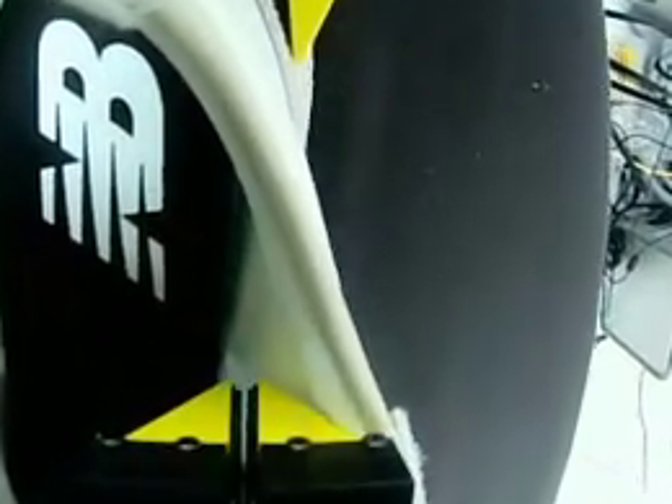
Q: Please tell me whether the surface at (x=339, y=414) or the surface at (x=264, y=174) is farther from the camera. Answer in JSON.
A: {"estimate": "surface at (x=339, y=414)"}
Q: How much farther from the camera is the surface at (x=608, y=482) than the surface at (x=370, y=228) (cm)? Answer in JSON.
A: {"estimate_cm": 115}
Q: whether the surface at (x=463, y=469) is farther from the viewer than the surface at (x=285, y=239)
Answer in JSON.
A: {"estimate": true}
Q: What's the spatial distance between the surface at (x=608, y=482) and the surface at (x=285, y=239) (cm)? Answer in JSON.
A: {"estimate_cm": 160}
